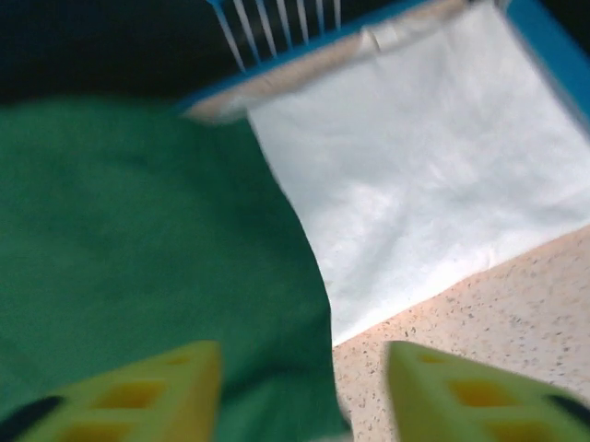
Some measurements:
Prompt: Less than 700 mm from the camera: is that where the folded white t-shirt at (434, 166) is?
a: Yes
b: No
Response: a

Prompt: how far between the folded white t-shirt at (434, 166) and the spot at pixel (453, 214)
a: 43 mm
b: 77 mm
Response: a

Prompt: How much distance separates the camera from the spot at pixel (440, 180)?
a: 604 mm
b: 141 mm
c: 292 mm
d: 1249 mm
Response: c

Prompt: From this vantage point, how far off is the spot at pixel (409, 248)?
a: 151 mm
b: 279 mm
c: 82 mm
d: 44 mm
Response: b

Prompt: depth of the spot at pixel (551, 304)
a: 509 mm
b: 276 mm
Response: b

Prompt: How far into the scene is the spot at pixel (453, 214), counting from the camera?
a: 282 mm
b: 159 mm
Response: a

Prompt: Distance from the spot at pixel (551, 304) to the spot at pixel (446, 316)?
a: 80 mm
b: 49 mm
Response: a

